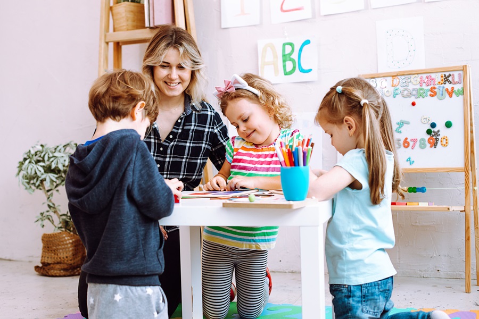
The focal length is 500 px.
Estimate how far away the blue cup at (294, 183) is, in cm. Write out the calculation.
Opposite edges: (294, 166), (294, 201)
True span parallel to the image plane ≈ 7.7 cm
Span in pixels = 201 − 166 = 35 px
Depth = focal length × true span / span in pixels = 500 × 7.7 / 35 = 110.0 cm
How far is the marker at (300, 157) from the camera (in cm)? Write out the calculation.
Opposite edges: (300, 145), (301, 166)
True span parallel to the image plane ≈ 4.7 cm
Span in pixels = √((301 − 300)² + (166 − 145)²) = 21 px
Depth = focal length × true span / span in pixels = 500 × 4.7 / 21 = 111.9 cm
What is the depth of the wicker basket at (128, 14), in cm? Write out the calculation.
Opposite edges: (111, 16), (144, 16)
True span parallel to the image plane ≈ 17.1 cm
Span in pixels = 144 − 111 = 33 px
Depth = focal length × true span / span in pixels = 500 × 17.1 / 33 = 259.1 cm
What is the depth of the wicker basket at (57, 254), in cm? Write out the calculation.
Opposite edges: (41, 254), (85, 254)
True span parallel to the image plane ≈ 24.2 cm
Span in pixels = 85 − 41 = 44 px
Depth = focal length × true span / span in pixels = 500 × 24.2 / 44 = 275.0 cm
